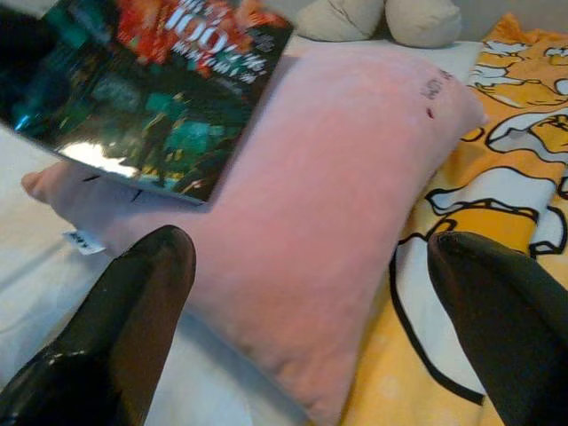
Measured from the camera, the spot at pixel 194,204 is 214 millimetres away.
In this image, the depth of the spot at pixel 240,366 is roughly 234 millimetres.
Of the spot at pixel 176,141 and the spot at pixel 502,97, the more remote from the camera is the spot at pixel 502,97.
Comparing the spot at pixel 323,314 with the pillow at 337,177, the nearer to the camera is the spot at pixel 323,314.
